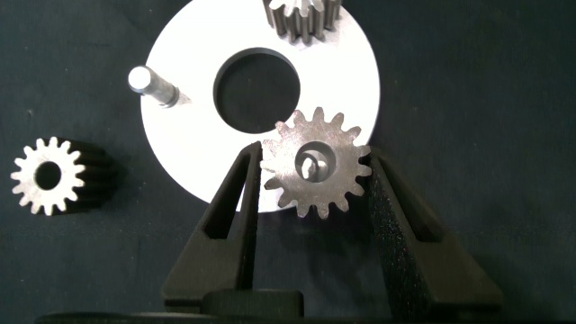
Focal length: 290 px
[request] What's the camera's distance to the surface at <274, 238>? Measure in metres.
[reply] ~0.167 m.
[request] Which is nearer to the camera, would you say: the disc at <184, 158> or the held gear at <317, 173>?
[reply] The held gear.
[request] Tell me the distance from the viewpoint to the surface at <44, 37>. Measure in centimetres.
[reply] ~18.6 cm.
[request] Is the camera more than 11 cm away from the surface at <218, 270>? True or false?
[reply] False.
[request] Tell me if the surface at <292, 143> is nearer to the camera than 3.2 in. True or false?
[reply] False.
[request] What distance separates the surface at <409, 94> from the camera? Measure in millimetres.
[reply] ~168 mm.
